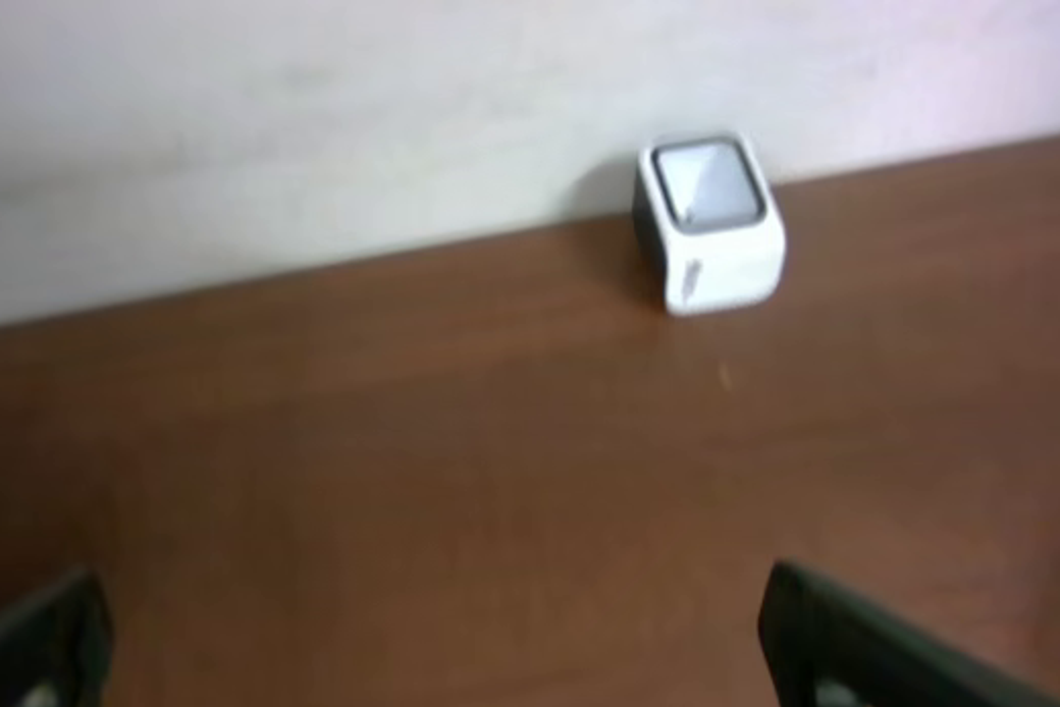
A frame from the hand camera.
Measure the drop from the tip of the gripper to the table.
The tips are 310 millimetres up.

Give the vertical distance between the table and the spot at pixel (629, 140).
Its height is 79 millimetres.

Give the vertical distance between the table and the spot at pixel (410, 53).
Its height is 183 millimetres.

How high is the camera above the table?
The camera is at 404 millimetres.

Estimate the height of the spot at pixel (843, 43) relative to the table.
Its height is 134 millimetres.

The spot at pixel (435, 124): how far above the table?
Its height is 123 millimetres.

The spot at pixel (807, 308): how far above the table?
Its height is 0 millimetres.

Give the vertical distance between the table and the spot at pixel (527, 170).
Its height is 65 millimetres.

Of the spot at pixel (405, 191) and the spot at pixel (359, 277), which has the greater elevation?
The spot at pixel (405, 191) is higher.

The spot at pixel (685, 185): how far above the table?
Its height is 81 millimetres.

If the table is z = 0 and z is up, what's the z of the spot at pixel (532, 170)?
Its height is 64 millimetres.

